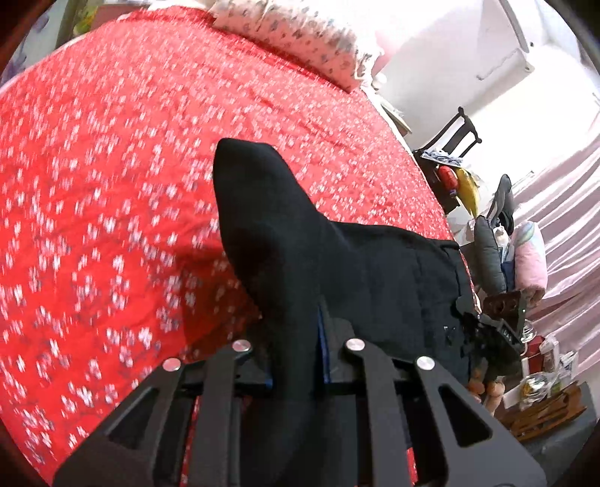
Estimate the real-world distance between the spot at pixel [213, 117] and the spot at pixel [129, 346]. Approximately 31.9 cm
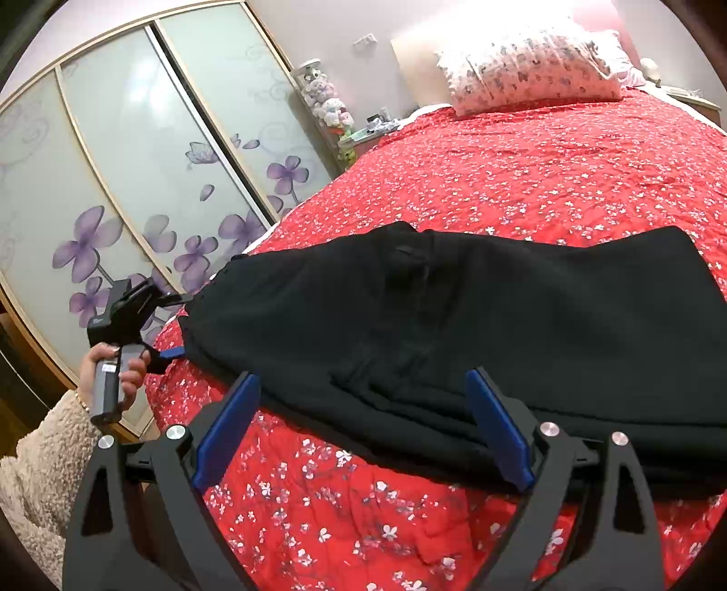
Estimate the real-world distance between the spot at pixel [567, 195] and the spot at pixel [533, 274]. Approximately 19.8 cm
